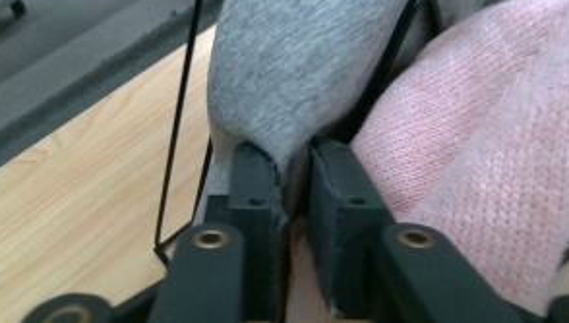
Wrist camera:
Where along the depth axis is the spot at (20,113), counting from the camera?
1.185 m.

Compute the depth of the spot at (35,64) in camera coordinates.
1.306 m.

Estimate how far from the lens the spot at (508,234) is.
0.076 m.

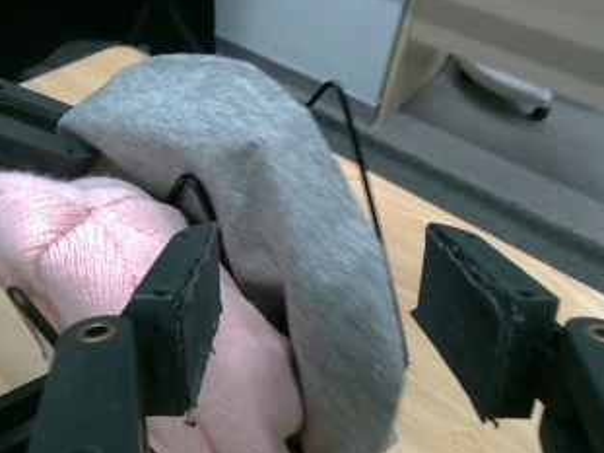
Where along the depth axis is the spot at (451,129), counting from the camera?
1.538 m.

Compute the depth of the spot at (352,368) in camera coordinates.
0.132 m.

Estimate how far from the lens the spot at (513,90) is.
1.582 m.

